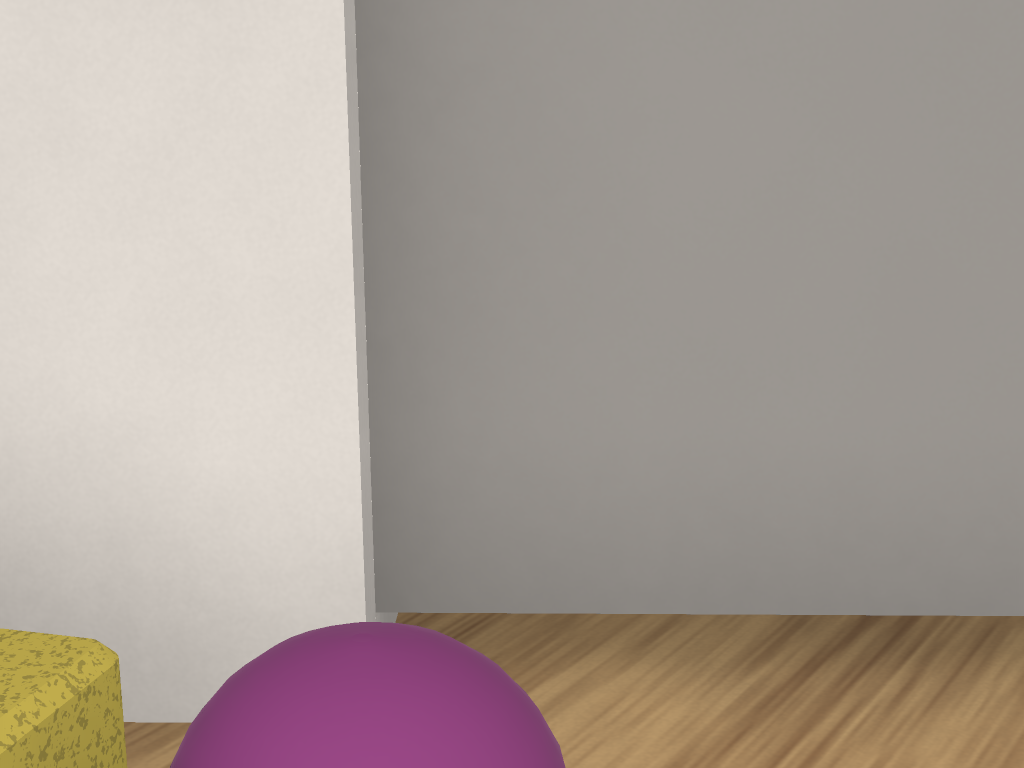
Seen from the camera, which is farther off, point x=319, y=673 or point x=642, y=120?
point x=642, y=120
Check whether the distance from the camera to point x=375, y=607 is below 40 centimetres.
Yes
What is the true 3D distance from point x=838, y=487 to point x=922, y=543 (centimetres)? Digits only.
1.5
